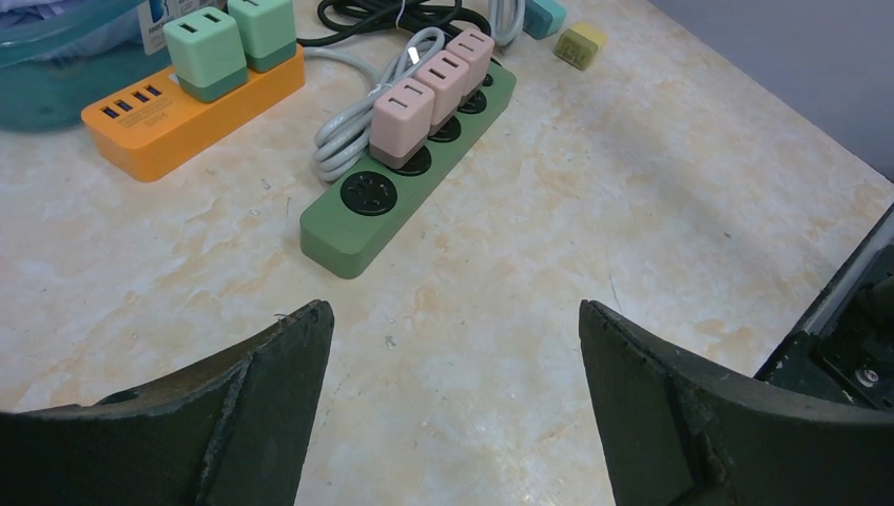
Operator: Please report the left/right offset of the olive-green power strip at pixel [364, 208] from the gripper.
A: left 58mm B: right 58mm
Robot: A
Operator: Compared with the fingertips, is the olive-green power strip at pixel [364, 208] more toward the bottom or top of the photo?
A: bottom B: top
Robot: B
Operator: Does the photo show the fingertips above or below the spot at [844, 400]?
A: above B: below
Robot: A
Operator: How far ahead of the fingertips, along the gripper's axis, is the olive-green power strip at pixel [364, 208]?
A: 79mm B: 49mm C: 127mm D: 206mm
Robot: C
